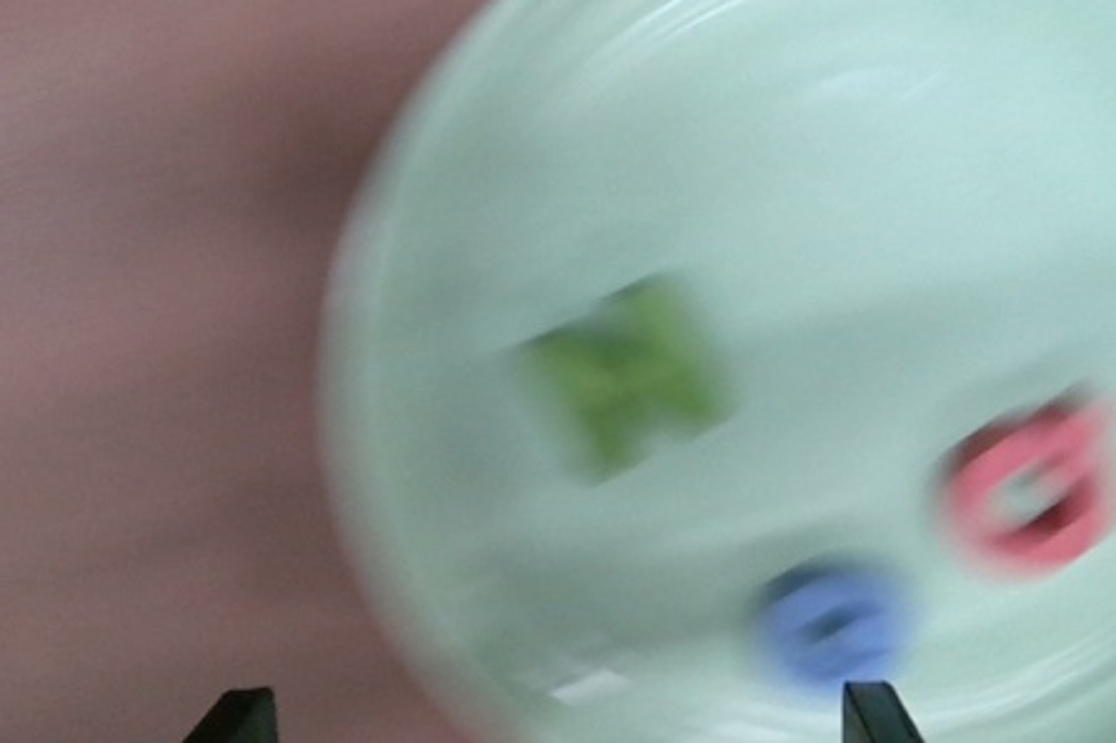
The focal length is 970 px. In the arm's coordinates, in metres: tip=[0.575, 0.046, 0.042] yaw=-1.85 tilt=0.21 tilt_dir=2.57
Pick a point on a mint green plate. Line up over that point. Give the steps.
Mint green plate: pixel (964, 106)
Where the gripper would land: (582, 571)
Gap right in the picture ≈ 0.071 m
Gap up in the picture ≈ 0.094 m
Picture right, in the arm's axes = (cos(yaw), sin(yaw)) = (cos(-1.85), sin(-1.85)) = (-0.276, -0.961)
Picture up, in the arm's axes = (-sin(yaw), cos(yaw)) = (0.961, -0.276)
Move = gap right × picture right + gap up × picture up = 0.071 × (-0.276, -0.961) + 0.094 × (0.961, -0.276) = (0.071, -0.094) m
Target = tip + move = (0.575, 0.046) + (0.071, -0.094) = (0.646, -0.048) m
Distance to move = √(0.071² + (-0.094)²) = 0.118 m
Lined up to begin with (within 0.02 m)? 0.118 ≥ 0.02, so no
